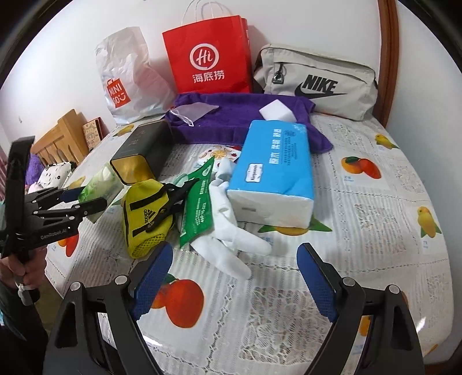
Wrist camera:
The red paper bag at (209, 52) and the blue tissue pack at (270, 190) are 45 cm apart.
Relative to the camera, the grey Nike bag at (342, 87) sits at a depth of 33 cm.
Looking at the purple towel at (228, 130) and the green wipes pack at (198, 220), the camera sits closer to the green wipes pack.
